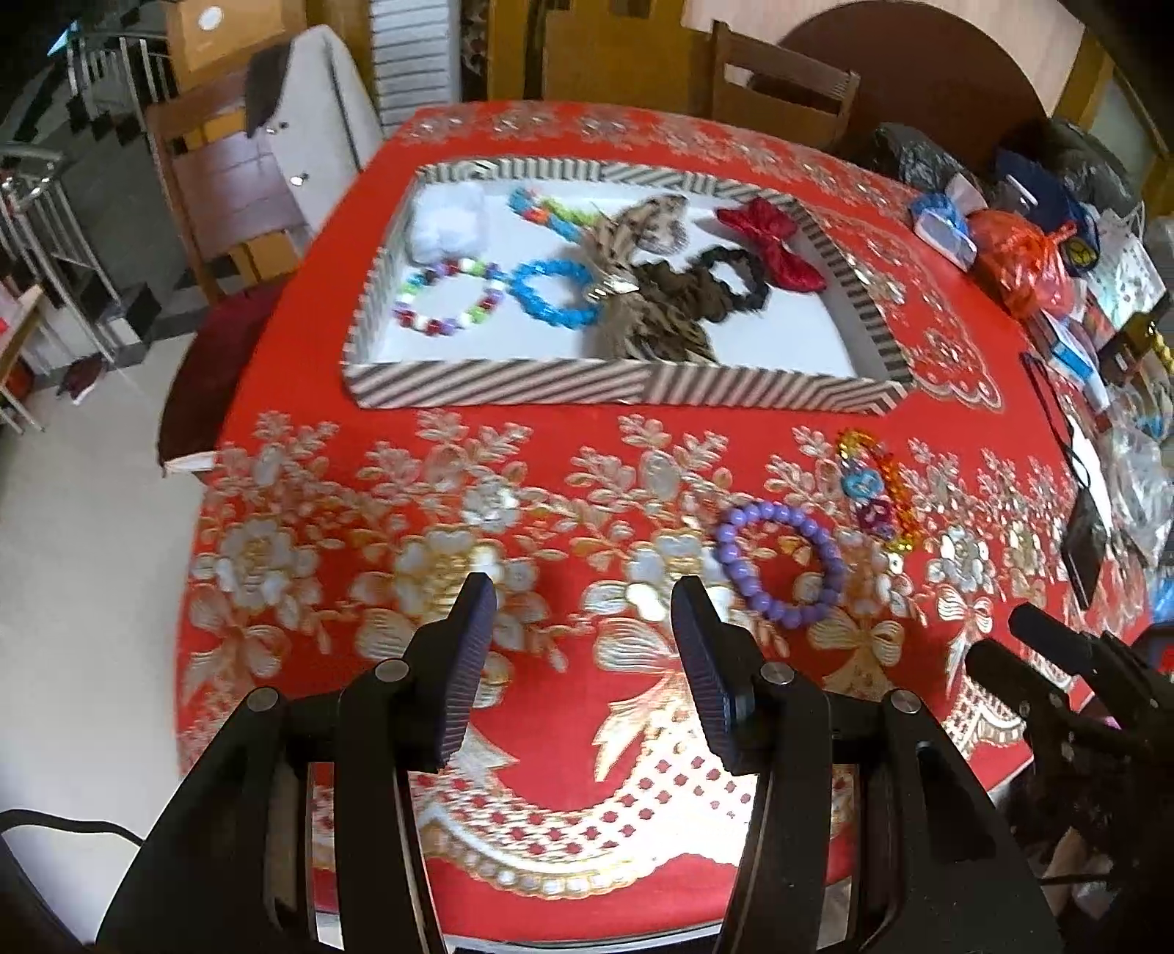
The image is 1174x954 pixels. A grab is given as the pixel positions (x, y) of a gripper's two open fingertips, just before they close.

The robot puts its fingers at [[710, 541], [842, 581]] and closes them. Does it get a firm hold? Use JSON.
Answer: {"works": false, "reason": "slips"}

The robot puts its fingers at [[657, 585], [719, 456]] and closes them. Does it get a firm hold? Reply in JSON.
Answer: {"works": false, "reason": "misses"}

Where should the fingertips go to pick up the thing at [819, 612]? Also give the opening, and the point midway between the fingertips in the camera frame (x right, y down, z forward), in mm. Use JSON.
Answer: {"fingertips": [[751, 632], [803, 502]], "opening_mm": 77, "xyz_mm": [97, 40, 203]}

